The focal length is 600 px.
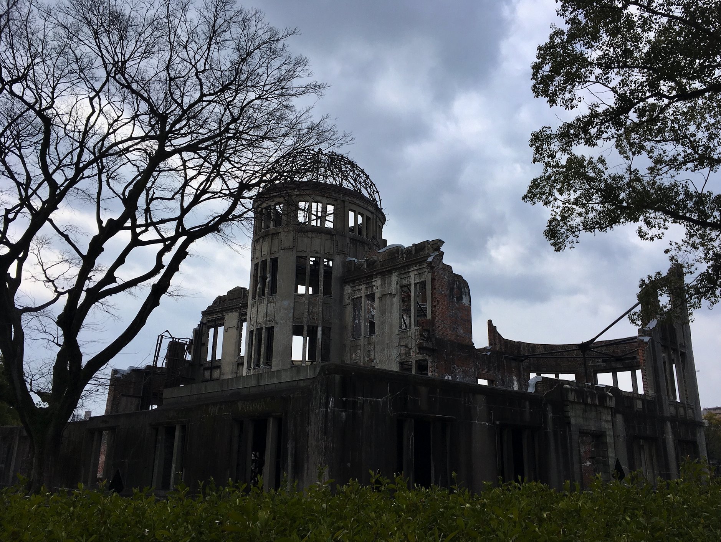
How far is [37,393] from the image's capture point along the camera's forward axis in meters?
18.3

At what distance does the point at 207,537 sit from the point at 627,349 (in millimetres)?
31303

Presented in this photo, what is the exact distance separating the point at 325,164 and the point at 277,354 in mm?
13482

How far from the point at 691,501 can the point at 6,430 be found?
27859 mm

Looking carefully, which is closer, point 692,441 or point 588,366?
point 692,441

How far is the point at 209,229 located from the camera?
17.5 m

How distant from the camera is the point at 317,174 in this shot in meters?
20.8

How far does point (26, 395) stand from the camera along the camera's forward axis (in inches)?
597

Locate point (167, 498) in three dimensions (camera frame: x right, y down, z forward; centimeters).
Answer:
(-175, 207, 545)

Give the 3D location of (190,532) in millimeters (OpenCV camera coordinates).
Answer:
(-1104, 1696, 3881)

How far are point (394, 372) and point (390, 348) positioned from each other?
1458 cm

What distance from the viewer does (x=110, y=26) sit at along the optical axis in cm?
1517

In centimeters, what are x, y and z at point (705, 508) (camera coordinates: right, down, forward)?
(337, 231, 584)

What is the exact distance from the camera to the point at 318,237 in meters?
32.1

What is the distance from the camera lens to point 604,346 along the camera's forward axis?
30.9 meters

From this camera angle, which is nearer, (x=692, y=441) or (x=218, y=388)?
(x=218, y=388)

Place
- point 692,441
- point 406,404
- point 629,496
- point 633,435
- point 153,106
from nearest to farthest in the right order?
point 629,496 → point 406,404 → point 153,106 → point 633,435 → point 692,441

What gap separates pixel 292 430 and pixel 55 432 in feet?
21.3

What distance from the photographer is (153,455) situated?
1692cm

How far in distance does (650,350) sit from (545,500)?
26.1 metres

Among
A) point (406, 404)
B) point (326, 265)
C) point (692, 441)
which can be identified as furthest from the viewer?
point (326, 265)

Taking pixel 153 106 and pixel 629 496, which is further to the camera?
pixel 153 106

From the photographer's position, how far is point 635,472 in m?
7.56
